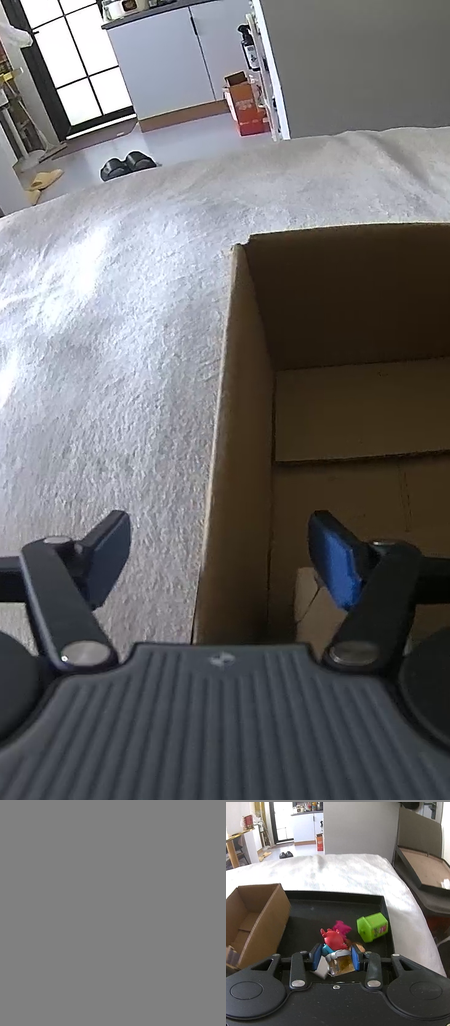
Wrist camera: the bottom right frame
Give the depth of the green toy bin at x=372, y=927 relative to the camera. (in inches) The camera is 9.1 inches from the green toy bin at x=372, y=927.
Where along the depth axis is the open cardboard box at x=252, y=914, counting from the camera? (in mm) Somewhere near 302 millimetres.
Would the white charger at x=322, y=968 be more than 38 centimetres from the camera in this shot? no
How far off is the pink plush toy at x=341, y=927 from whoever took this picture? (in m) Depth: 0.254 metres.
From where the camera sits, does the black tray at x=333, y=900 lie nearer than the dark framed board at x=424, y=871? yes
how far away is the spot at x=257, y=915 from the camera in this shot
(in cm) It's about 29.8 centimetres away.
